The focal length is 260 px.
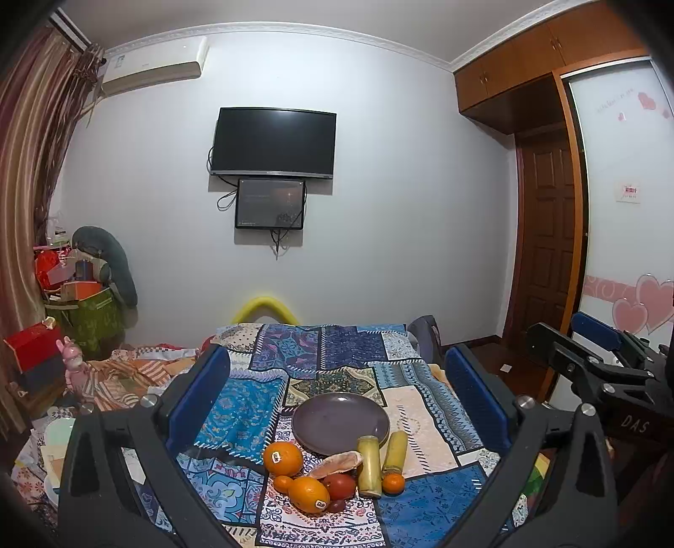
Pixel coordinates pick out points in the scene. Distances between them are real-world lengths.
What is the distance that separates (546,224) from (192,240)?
2603mm

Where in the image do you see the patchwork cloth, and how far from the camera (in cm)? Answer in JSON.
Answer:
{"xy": [236, 404], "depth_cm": 46.4}

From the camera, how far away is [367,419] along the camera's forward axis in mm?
476

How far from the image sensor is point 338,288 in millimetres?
1651

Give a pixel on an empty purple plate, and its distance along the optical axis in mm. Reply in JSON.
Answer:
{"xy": [340, 421], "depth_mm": 473}

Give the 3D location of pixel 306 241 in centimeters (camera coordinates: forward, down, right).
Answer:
(155.5, -18.5, -19.3)

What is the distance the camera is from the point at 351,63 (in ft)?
4.68

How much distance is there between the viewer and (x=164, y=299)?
1.36 meters

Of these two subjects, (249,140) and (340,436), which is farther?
(249,140)

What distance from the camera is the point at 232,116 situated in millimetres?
1251

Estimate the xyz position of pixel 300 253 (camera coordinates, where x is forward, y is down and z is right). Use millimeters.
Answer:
(1557, -111, -228)

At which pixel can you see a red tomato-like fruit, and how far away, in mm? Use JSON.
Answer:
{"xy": [339, 485], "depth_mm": 281}

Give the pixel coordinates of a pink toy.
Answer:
(76, 371)

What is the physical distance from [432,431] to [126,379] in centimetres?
97.8

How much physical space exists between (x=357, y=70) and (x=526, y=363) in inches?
105.72

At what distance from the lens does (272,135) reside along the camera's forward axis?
1.33m

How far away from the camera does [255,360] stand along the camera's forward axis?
670mm

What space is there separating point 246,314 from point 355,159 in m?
1.18

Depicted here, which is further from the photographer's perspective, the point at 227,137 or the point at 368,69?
the point at 368,69

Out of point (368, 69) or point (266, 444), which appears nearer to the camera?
point (266, 444)

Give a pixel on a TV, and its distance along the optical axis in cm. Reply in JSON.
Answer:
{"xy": [274, 143], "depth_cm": 134.4}

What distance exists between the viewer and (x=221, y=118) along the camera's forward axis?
1234mm
